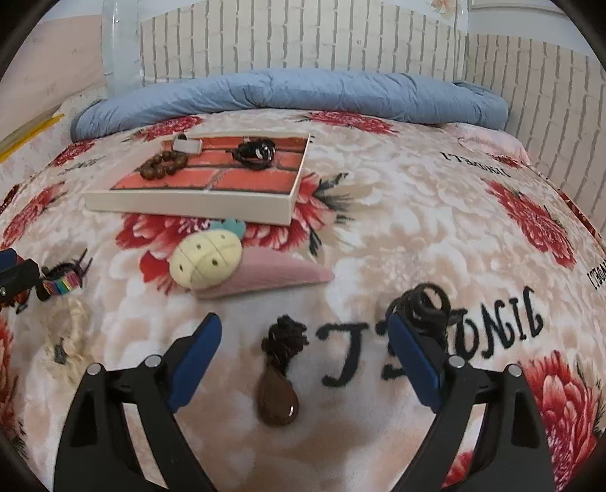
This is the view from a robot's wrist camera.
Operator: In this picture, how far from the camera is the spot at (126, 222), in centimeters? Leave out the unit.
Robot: 23.5
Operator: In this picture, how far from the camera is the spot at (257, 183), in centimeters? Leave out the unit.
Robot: 29.9
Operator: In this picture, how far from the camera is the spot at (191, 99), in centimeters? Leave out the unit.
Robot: 63.9
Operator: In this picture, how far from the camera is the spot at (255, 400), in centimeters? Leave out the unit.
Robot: 11.7
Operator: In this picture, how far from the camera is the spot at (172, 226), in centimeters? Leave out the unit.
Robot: 23.4
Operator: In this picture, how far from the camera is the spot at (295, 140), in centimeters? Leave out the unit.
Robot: 39.6
